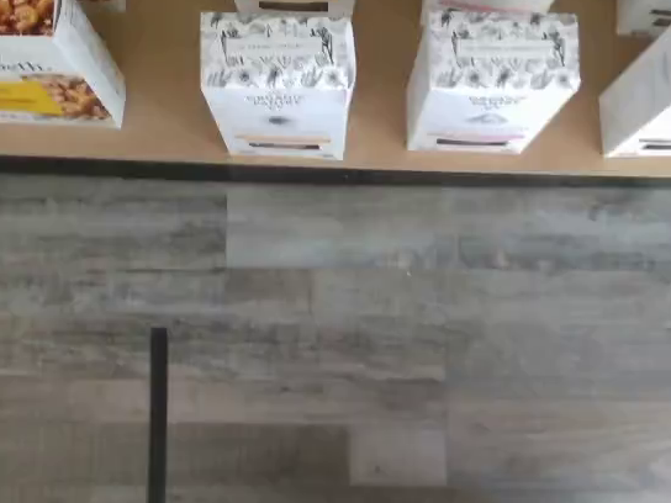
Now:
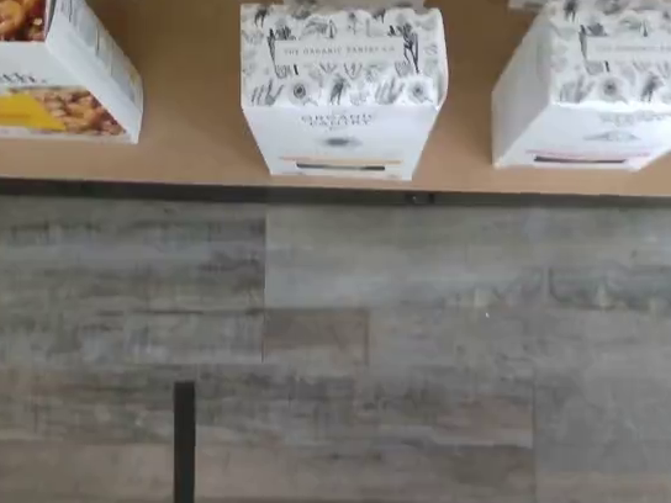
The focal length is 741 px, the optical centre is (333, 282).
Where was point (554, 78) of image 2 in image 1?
[432, 69]
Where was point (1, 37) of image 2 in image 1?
[20, 32]
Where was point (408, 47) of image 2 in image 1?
[325, 45]
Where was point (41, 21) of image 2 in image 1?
[50, 21]
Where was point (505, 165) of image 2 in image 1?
[415, 148]
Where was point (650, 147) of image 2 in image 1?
[519, 129]
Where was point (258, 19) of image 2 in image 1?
[213, 23]
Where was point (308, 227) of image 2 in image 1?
[263, 201]
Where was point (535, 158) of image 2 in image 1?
[437, 141]
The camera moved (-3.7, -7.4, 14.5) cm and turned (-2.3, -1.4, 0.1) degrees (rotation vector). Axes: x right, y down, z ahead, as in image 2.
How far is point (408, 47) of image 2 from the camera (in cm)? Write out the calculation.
Match in image 1: (325, 45)
Lens distortion: small
With the camera's turn undone = (325, 45) rotated by (2.3, 1.4, -0.1) degrees = (343, 12)
Disparity in x = 343 - 408 = -65 px
Pixels from centre = 343 - 333 = 10 px
Depth = (focal length * move right - pixels from centre * move ahead) / disparity = (741 * (-3.7) - 10 * 14.5) / (-65) = (-2741.7 - 145) / (-65) = -2886.7 / (-65) = 44.4 cm
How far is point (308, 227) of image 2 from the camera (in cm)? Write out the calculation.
Match in image 1: (263, 201)
Lens distortion: small
With the camera's turn undone = (263, 201) rotated by (2.3, 1.4, -0.1) degrees = (281, 171)
Disparity in y = 171 - 227 = -56 px
Pixels from centre = 171 - 282 = -111 px
Depth = (focal length * move down - pixels from centre * move ahead) / disparity = (741 * (-7.4) - (-111) * 14.5) / (-56) = (-5483.4 - (-1609.5)) / (-56) = -3873.9 / (-56) = 69.2 cm
